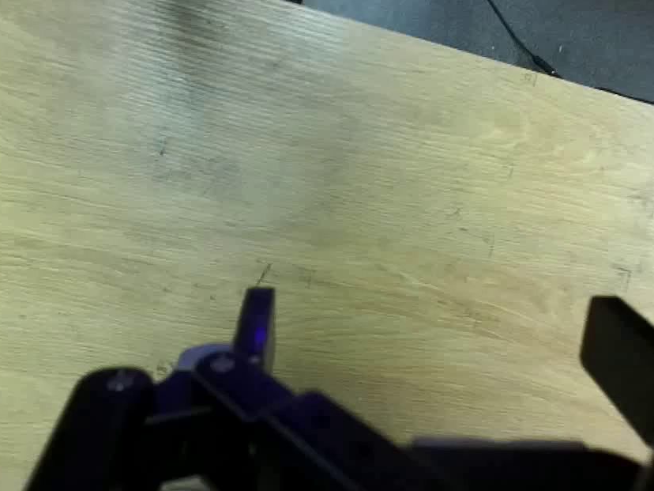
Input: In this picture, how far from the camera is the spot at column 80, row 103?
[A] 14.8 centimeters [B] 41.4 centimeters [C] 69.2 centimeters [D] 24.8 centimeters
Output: B
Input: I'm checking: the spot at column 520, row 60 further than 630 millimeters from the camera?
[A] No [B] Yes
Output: B
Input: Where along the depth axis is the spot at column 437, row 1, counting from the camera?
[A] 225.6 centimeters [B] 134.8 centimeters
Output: B
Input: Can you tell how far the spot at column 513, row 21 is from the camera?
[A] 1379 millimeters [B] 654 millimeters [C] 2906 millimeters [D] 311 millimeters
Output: A
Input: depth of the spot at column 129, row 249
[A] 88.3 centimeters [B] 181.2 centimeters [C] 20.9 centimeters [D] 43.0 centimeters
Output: D
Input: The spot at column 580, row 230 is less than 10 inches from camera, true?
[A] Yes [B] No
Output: B
